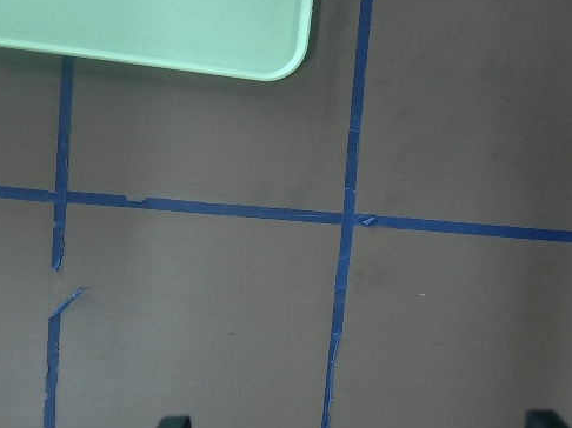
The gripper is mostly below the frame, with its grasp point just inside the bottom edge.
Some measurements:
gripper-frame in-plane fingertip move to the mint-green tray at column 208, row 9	Left: 10.1 centimetres and up: 20.7 centimetres.
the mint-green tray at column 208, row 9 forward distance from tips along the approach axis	30.9 centimetres.
